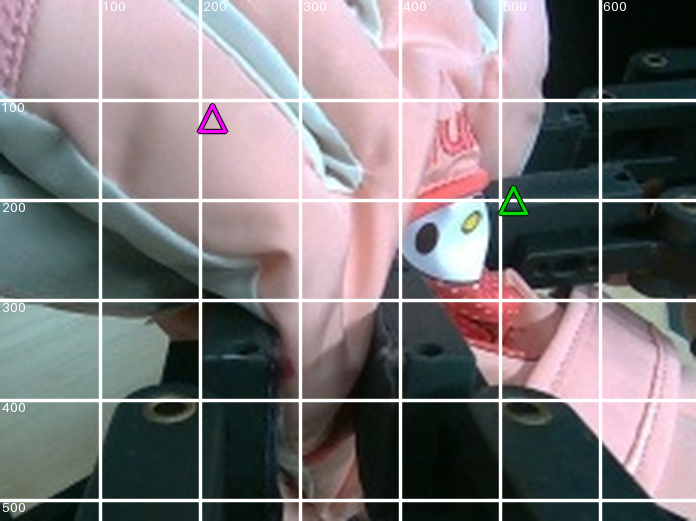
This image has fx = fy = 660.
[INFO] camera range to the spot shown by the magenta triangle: 7 cm.
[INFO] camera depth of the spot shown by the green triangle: 11 cm.
